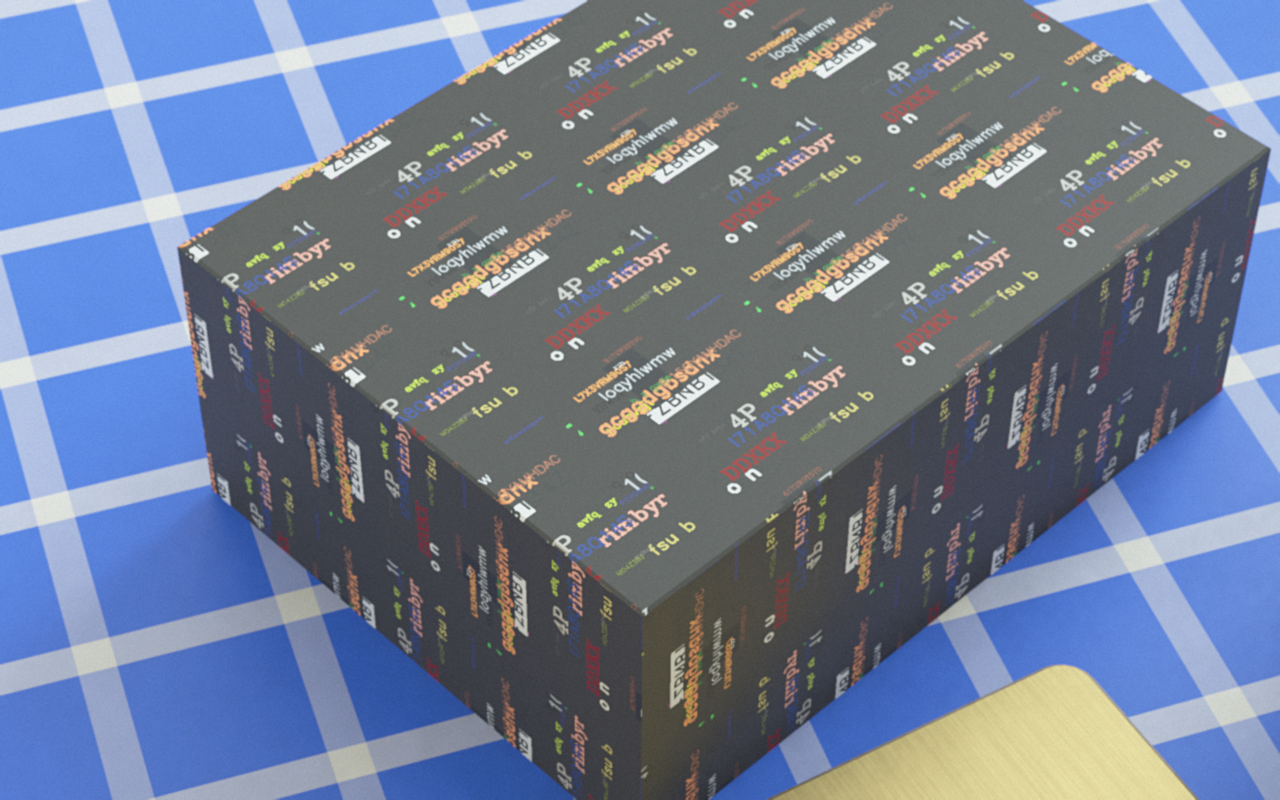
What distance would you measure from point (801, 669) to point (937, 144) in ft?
0.47

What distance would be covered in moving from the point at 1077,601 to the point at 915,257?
0.11 meters

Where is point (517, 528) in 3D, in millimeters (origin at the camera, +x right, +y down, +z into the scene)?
(-28, 30, 705)

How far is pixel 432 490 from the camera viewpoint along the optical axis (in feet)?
2.39

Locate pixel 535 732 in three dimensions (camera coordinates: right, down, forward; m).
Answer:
(-0.026, 0.082, 0.755)

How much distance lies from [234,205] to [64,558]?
0.470ft

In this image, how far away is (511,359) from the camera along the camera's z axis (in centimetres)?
73.6

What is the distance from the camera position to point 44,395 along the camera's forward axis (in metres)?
0.85

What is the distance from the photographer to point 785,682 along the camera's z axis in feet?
2.47

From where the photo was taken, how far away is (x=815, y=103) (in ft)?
2.63

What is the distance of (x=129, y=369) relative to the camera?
2.829ft

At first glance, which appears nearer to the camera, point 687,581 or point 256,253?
point 687,581

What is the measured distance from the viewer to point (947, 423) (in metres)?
0.74

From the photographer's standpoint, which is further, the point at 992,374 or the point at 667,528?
the point at 992,374

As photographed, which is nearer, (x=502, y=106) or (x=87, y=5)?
(x=502, y=106)

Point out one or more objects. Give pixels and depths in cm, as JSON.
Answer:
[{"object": "box", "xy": [714, 353], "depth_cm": 73.8}]

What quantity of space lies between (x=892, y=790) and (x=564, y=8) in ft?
1.08

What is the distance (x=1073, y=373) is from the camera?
2.553 ft
